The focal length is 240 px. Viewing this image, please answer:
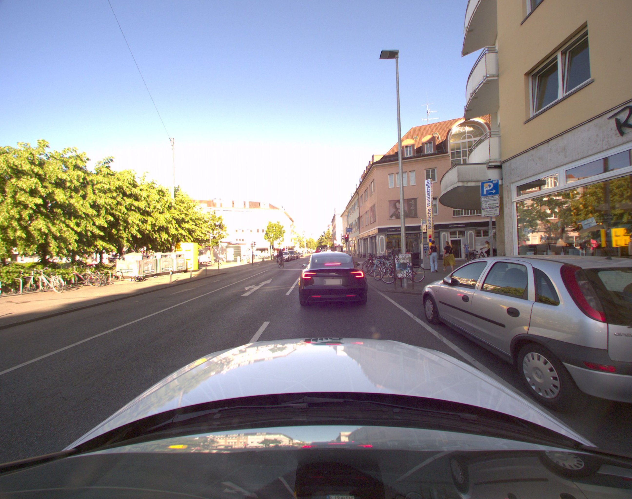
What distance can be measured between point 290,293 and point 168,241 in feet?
49.8

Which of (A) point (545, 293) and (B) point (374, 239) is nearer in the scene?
(A) point (545, 293)

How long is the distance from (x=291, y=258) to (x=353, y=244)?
1589 centimetres

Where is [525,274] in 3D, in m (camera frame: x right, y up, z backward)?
(2.28, -0.29, -2.62)

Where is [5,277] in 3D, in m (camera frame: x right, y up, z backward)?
(-12.71, -1.17, -9.55)

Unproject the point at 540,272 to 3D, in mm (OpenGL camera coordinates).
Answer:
(2290, -247, -2457)

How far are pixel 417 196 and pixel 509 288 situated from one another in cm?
2506

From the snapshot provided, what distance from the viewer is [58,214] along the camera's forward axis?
1118cm

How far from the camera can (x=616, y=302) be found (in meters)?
2.00

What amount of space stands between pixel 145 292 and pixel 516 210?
14.9 meters

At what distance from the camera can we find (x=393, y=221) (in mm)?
26709

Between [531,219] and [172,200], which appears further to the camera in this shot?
[172,200]

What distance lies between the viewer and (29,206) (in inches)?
399

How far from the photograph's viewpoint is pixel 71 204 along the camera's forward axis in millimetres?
11252

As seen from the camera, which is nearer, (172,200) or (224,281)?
(224,281)

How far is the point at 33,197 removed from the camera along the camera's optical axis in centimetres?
1018

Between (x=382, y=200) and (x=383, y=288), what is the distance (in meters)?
20.1

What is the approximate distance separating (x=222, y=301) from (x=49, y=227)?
370 inches

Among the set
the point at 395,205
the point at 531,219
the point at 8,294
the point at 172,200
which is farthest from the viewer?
the point at 395,205

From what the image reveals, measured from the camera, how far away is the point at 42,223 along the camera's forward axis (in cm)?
979

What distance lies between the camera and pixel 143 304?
7605 mm

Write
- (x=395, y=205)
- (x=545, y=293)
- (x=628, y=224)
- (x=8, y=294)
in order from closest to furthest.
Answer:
1. (x=545, y=293)
2. (x=628, y=224)
3. (x=8, y=294)
4. (x=395, y=205)

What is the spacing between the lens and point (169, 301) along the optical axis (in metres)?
7.90
